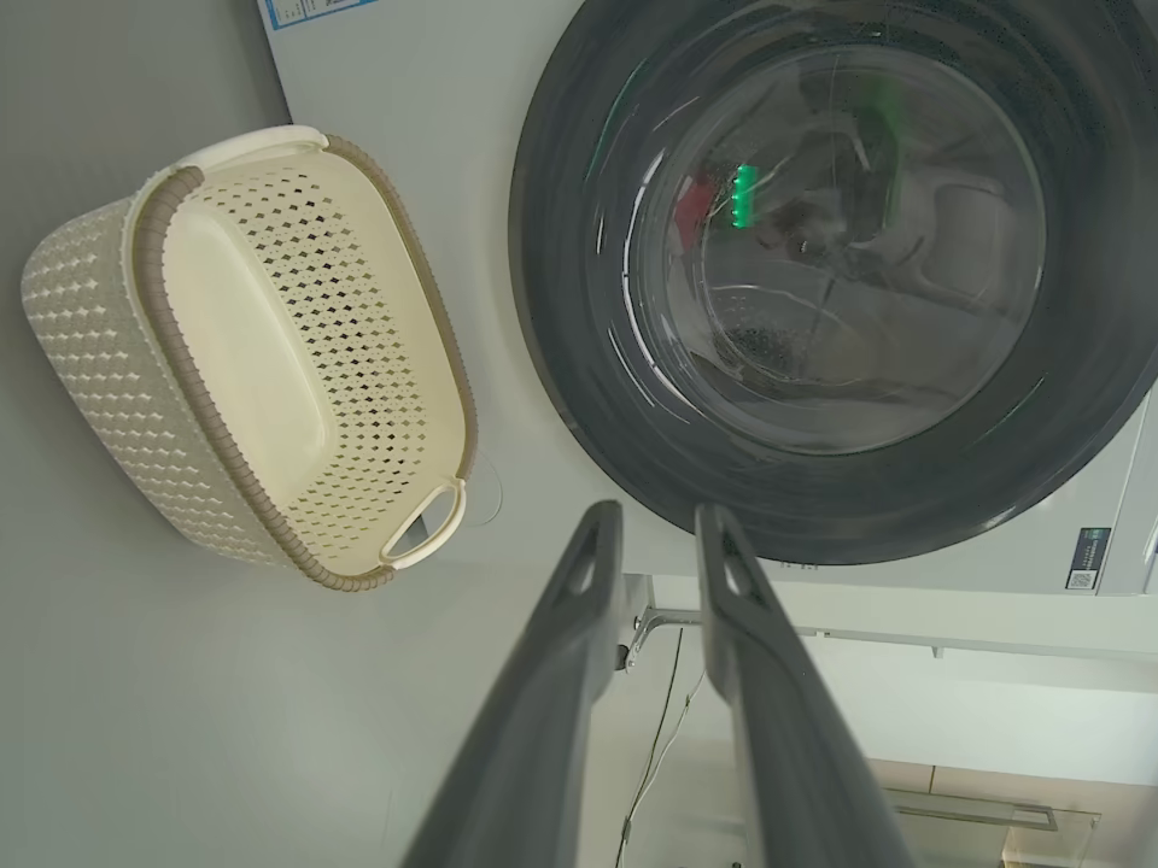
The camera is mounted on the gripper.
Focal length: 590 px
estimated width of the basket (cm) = 23.0
